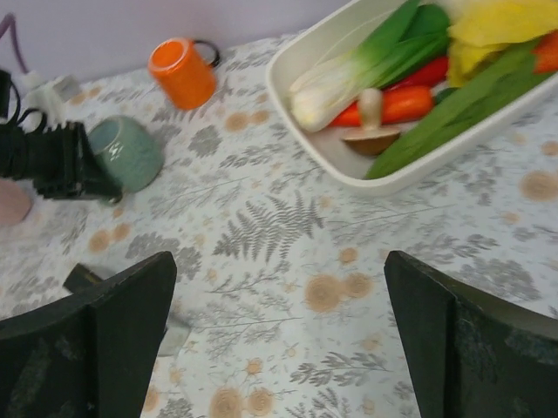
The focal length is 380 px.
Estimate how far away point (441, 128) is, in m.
0.43
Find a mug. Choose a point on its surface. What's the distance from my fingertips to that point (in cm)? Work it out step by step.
Where the fingertips would meet: at (279, 259), depth: about 14.9 cm
Mug: at (125, 147), depth: about 53.8 cm
Ahead = object depth - fingertip depth = 53.8 - 14.9 = 38.9 cm
Right of the fingertips: about -22.3 cm
Down from the fingertips: about -11.2 cm
Distance = sqrt(ahead^2 + right^2 + down^2) = sqrt(38.9^2 + (-22.3)^2 + (-11.2)^2) = 46.2 cm
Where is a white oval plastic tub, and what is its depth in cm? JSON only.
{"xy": [336, 35], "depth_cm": 55.3}
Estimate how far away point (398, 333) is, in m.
0.41
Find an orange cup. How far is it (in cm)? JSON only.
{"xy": [179, 69], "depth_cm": 58.5}
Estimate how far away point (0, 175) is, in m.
0.42
